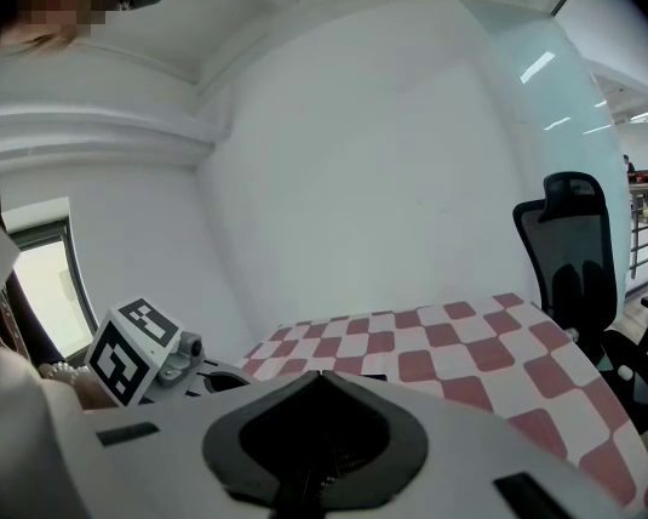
What's the distance from my viewpoint to the point at (x=390, y=285)? 1.068 m
the point at (x=436, y=262) or the point at (x=331, y=297) nearer to camera The point at (x=436, y=262)
How far does the point at (x=275, y=157) lie from the point of view of this shot? 1.129 m
The point at (x=167, y=311) and the point at (x=363, y=272): distance? 1.366 m
